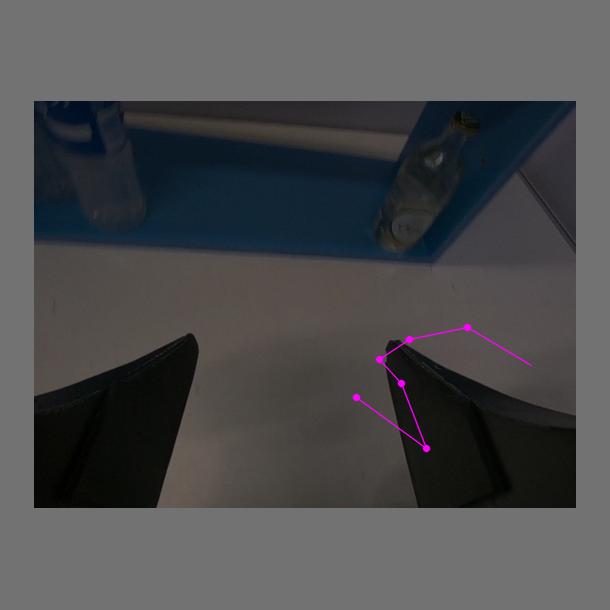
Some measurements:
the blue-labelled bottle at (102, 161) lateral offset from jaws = 17 centimeters to the left
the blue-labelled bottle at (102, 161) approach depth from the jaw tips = 20 centimeters
